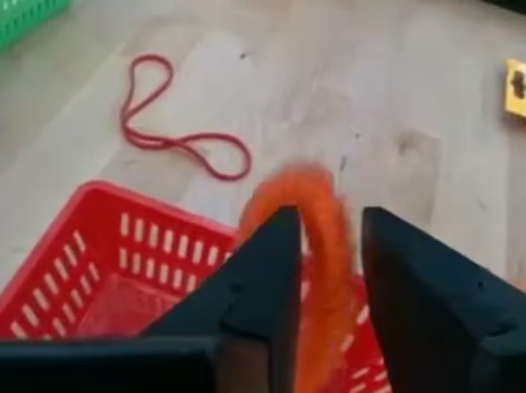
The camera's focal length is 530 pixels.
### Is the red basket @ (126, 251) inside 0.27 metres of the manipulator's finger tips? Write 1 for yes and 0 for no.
1

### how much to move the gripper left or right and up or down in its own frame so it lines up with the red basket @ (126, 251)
left by 0.082 metres and down by 0.079 metres

